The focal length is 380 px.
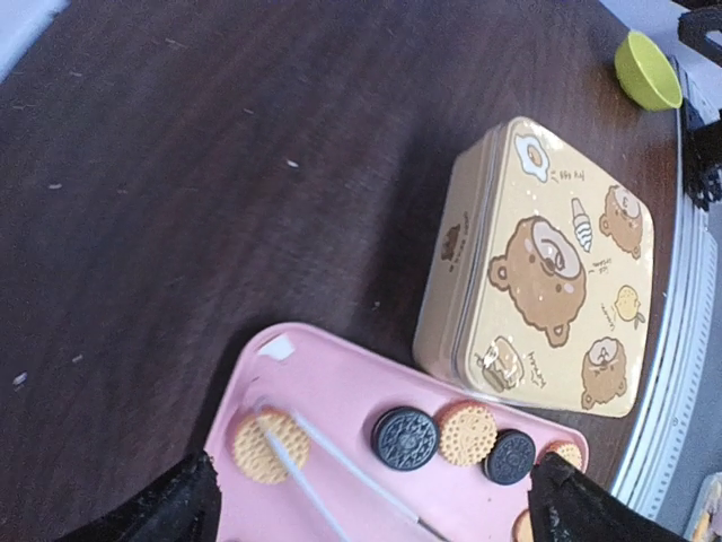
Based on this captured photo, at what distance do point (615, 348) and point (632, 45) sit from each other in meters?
0.403

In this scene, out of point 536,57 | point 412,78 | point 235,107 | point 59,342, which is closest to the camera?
point 59,342

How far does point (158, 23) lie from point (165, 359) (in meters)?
0.270

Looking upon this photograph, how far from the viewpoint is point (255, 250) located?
0.786 ft

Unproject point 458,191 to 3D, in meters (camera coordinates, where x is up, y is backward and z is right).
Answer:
(0.065, -0.261, 0.062)

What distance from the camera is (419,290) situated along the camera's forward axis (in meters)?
0.267

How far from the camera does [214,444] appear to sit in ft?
0.699

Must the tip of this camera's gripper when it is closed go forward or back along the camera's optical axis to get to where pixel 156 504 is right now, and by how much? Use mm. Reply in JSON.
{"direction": "back", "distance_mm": 30}

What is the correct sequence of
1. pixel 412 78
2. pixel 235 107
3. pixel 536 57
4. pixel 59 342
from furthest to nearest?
1. pixel 536 57
2. pixel 412 78
3. pixel 235 107
4. pixel 59 342

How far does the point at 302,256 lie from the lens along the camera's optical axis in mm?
248

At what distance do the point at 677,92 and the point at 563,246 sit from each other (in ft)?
1.252

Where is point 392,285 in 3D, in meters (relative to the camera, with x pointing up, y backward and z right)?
(-0.002, -0.262, 0.015)

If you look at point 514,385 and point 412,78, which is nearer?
point 514,385

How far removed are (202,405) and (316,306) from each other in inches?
3.94

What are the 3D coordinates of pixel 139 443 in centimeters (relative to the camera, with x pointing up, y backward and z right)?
(-10.6, -20.4, -15.3)

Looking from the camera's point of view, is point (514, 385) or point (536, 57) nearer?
point (514, 385)

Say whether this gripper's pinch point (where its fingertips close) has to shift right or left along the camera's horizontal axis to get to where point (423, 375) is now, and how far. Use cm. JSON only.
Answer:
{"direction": "right", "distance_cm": 3.4}

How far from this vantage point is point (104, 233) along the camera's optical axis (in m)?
0.212

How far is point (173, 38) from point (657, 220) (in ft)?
1.735

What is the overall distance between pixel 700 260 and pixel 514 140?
15.49 inches

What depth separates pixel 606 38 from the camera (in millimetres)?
387

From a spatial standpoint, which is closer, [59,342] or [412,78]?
[59,342]

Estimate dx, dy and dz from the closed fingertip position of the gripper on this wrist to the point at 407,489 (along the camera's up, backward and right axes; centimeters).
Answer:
(-9.5, -15.2, 2.5)

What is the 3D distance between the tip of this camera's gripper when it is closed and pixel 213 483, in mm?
46

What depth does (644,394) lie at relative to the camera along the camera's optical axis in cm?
32.8

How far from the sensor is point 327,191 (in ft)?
0.842

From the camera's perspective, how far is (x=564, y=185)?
0.776 feet
